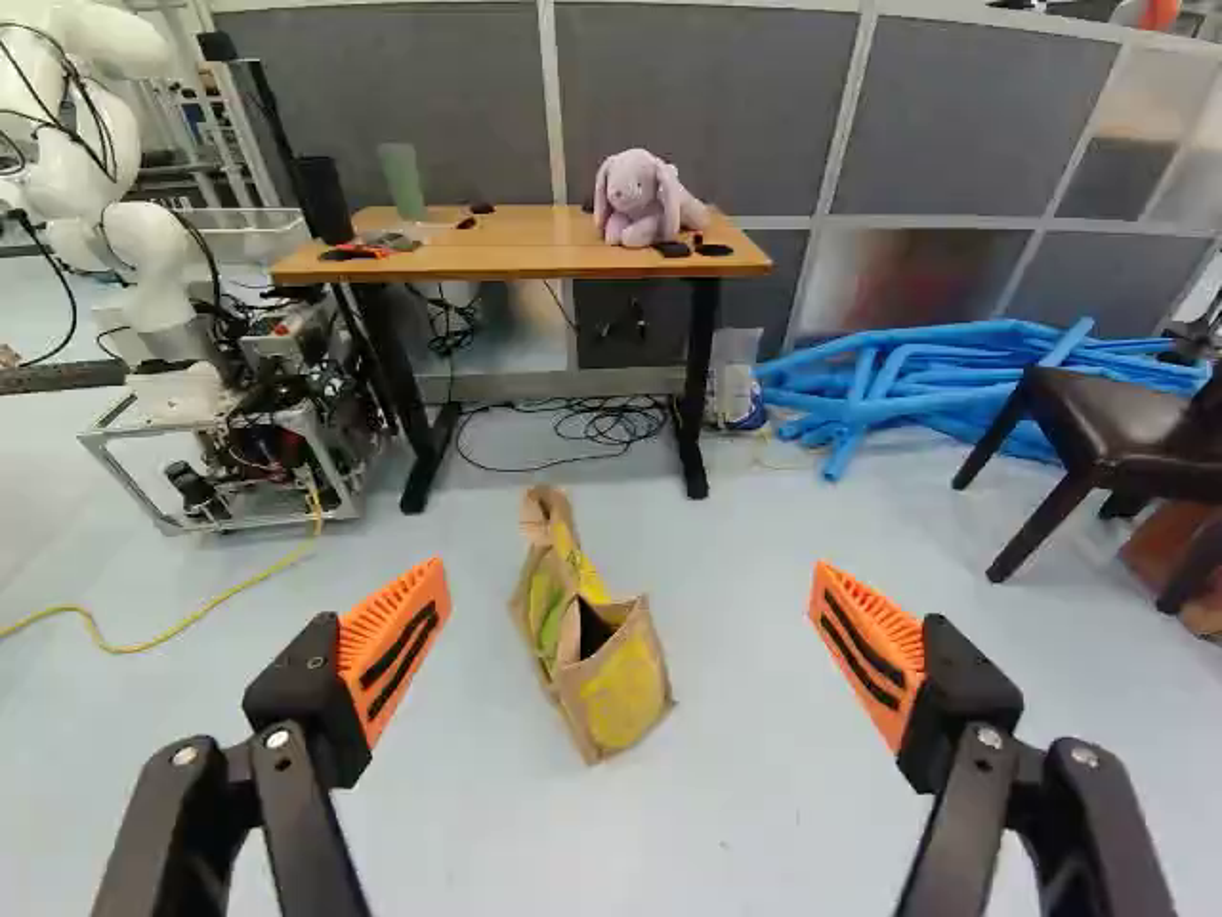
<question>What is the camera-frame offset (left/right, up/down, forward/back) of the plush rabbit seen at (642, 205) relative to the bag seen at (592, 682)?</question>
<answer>right by 9.0 cm, up by 94.4 cm and forward by 26.4 cm</answer>
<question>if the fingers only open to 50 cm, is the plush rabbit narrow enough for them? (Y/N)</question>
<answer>Y</answer>
